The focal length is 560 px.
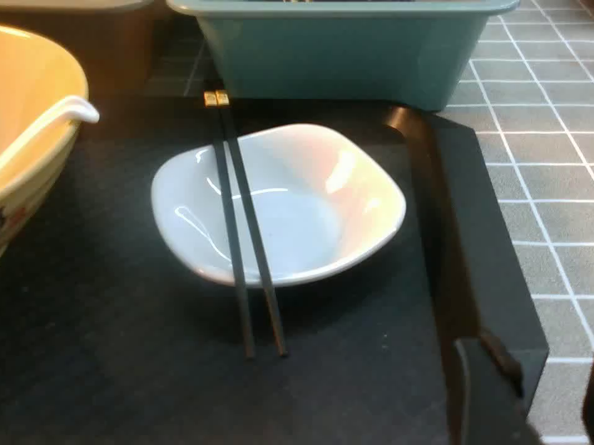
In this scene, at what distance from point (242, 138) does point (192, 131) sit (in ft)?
0.243

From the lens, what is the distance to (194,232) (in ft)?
1.019

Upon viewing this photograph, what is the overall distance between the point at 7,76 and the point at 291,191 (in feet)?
0.573

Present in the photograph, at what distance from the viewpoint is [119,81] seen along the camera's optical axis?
429 millimetres

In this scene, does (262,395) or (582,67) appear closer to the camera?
(262,395)

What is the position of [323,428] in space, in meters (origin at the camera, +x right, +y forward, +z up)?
(0.011, 0.236, -0.087)

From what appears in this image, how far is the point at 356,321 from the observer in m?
0.278

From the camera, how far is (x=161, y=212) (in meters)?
0.305

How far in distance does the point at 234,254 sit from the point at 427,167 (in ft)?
0.451

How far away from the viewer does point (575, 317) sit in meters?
0.275

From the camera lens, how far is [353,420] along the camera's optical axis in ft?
0.780

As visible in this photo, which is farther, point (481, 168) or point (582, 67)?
point (582, 67)

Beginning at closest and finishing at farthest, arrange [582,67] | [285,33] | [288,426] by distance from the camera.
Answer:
[288,426] < [285,33] < [582,67]

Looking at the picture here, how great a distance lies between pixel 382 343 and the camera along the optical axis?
26.7 centimetres

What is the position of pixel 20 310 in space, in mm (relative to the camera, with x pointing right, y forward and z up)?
(-138, 292, -44)

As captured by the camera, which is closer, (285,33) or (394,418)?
(394,418)

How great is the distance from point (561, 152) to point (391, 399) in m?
0.236

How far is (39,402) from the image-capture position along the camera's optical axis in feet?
0.827

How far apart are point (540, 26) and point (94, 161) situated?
43.5cm

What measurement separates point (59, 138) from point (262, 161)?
0.122 metres

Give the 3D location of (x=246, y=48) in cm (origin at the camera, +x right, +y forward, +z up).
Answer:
(-3.4, 38.5, 11.8)

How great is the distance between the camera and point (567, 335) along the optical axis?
26.8cm

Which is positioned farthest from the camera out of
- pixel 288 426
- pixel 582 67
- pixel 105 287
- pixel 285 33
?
pixel 582 67
